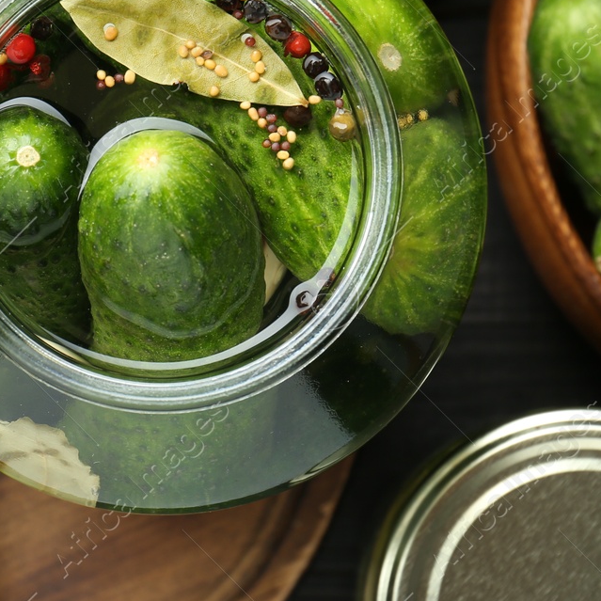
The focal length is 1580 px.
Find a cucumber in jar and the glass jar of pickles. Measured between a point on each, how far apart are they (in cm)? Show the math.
Cucumber in jar: pixel (28, 216), depth: about 26.6 cm
Glass jar of pickles: pixel (161, 191), depth: about 25.8 cm
Gap across the image: about 2.3 cm
Depth gap = 26.6 - 25.8 = 0.8 cm
Straight-line distance = sqrt(gap across the image^2 + depth gap^2) = sqrt(2.3^2 + 0.8^2) = 2.4 cm
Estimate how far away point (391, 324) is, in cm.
28.3
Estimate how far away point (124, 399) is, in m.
0.27
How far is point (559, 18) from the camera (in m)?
0.34
